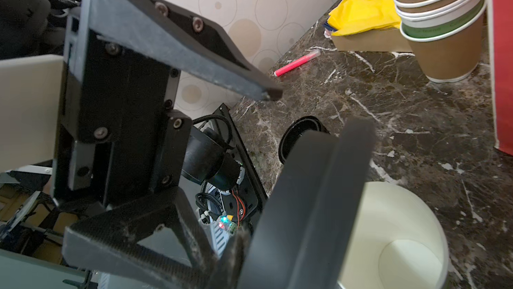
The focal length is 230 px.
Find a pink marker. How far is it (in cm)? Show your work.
Position in the image: (314, 53)
Endpoints: (275, 74), (320, 50)
Apparent size = sqrt((320 - 275)^2 + (74 - 50)^2) = 51 px
Real size ≈ 13.0 cm
Distance = focal length * real size / apparent size = 230 * 13.0 / 51 = 58.6 cm
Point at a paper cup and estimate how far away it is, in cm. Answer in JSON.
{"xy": [395, 268], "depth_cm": 24.8}
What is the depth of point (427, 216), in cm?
17.1
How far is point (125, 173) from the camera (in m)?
0.138
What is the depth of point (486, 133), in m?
0.269
